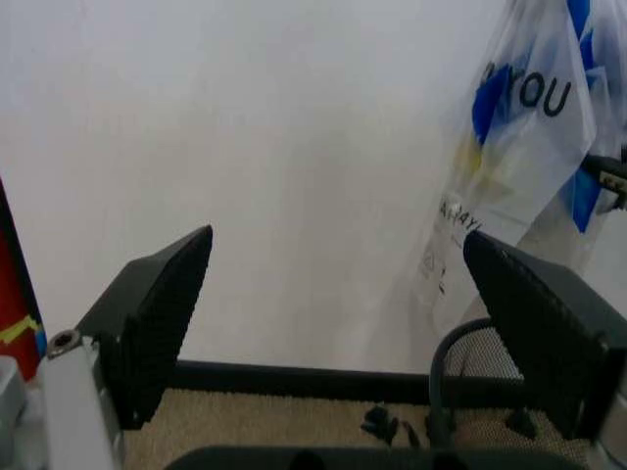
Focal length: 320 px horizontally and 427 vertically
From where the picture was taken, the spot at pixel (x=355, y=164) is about four hundred eighty millimetres away.
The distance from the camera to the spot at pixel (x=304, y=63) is four hundred thirty-nine millimetres.
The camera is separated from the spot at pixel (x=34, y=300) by five hundred seventy-four millimetres.
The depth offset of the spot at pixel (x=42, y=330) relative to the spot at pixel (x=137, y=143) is one hundred fifteen millimetres.
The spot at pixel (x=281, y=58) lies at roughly four hundred thirty-eight millimetres from the camera.
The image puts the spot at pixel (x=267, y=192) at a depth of four hundred ninety-seven millimetres.
